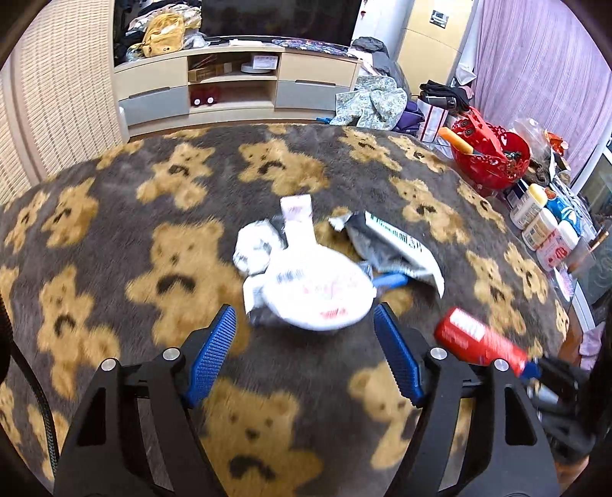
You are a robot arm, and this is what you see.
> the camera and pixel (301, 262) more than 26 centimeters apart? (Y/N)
N
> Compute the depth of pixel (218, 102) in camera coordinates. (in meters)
1.162 meters
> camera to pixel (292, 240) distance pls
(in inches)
6.6 inches
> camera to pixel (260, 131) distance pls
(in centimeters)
34.4 centimeters
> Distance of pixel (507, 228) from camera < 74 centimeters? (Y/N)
Y
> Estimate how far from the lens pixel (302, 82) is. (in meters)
1.140 meters
